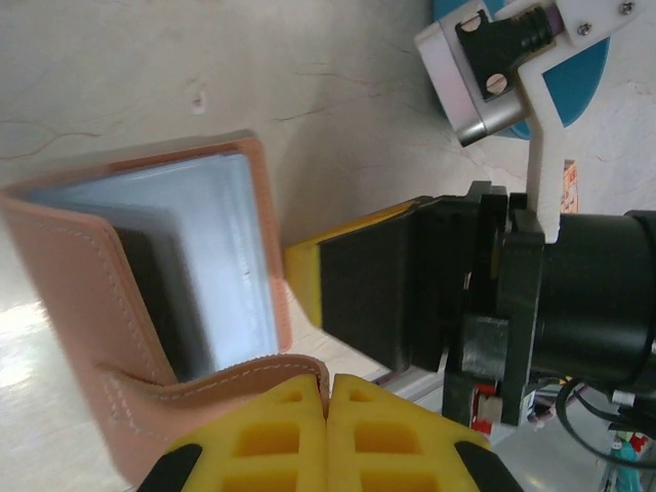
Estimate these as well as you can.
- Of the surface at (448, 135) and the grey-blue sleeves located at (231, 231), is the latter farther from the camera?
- No
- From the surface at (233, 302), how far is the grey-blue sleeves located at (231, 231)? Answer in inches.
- 1.3 in
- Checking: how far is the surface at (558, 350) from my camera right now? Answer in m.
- 0.126 m
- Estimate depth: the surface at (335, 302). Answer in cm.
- 15.3 cm
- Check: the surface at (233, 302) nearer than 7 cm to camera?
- No
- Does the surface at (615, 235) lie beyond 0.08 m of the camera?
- Yes
